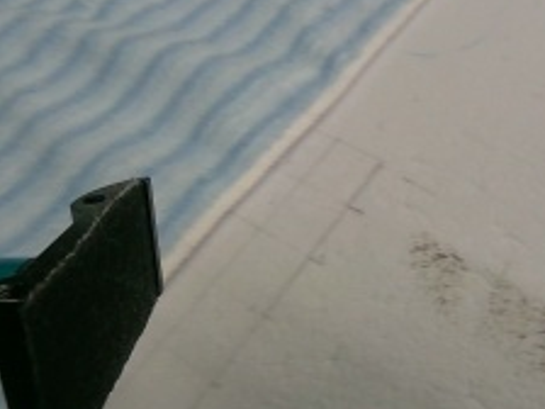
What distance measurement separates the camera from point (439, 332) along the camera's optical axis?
0.492 feet

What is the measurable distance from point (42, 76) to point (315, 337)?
0.538ft

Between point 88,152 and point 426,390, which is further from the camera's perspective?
point 88,152

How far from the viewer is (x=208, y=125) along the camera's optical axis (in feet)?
0.679

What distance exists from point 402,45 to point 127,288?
0.182m

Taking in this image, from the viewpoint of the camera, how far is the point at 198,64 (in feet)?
0.753

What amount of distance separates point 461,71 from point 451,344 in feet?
0.396

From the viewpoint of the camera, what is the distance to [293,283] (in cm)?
16.4

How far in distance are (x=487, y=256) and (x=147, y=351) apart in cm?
10.7

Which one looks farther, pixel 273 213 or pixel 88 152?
pixel 88 152

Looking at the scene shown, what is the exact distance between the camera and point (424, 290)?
15.8 cm

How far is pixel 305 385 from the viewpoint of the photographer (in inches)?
5.71

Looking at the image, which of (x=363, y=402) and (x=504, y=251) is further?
(x=504, y=251)

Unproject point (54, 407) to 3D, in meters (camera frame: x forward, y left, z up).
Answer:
(0.068, 0.026, -0.025)

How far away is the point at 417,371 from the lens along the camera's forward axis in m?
0.144

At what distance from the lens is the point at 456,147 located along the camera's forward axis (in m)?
0.191

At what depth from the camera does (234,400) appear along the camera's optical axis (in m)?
0.145

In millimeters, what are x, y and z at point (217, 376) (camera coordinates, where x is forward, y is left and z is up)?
(149, 15, -47)

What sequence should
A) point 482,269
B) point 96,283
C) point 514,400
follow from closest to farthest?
point 96,283, point 514,400, point 482,269

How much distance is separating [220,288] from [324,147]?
0.066m

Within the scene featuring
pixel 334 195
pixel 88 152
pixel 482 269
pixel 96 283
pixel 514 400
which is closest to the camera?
pixel 96 283

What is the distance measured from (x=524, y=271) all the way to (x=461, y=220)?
0.026 m

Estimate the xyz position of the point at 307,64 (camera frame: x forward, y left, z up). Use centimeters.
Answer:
(22.5, -1.5, 6.0)
